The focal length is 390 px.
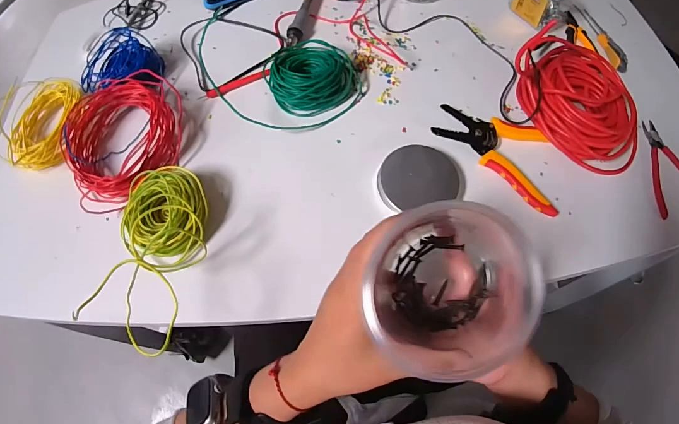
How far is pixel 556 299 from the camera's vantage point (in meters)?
0.921

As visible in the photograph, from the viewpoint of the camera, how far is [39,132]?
43.1 centimetres

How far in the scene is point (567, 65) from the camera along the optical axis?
0.402 meters

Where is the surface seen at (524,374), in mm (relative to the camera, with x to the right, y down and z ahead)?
(158, 142, 285)

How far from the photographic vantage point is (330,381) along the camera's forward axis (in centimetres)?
24.1

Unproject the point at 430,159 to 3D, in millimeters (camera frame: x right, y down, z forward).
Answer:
(94, -54, 392)

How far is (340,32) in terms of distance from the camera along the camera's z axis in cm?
48.4

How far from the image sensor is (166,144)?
397 millimetres

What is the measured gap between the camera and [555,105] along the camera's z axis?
386mm

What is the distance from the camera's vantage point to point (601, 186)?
380mm

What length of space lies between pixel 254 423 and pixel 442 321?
16.7 cm

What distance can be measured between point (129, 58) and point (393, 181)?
1.215 feet

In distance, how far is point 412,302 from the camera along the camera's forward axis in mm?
297

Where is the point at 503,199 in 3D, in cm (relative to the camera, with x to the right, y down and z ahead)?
(17.0, -1.2, 37.5)

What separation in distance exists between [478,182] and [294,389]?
0.269 metres
